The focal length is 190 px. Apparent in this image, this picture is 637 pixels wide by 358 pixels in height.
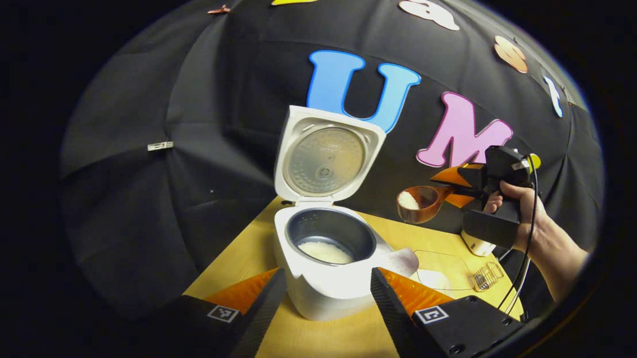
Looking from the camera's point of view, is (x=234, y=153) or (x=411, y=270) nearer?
(x=411, y=270)

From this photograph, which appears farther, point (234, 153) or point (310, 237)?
point (234, 153)

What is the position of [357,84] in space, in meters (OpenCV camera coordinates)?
(0.111, -0.318, 0.468)

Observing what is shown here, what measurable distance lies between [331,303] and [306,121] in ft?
1.151

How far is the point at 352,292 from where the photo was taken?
200 mm

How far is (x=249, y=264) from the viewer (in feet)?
1.260

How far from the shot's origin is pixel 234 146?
0.648m

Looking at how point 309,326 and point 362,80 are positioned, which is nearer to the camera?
point 309,326

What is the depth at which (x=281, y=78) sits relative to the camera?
491 mm

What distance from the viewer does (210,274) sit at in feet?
1.026

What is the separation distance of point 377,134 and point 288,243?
335 millimetres

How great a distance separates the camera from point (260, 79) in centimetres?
50.2

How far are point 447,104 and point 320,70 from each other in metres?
0.404

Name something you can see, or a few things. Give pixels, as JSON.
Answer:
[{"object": "wooden spoon", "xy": [422, 203]}, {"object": "rice cooker", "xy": [330, 265]}, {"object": "yellow desk", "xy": [336, 345]}]

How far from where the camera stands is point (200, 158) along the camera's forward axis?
0.593 meters

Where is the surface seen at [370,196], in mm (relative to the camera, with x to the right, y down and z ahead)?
(199, 76, 687)

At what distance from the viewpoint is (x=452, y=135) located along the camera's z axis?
0.470m

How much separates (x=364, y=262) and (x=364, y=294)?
6.8cm
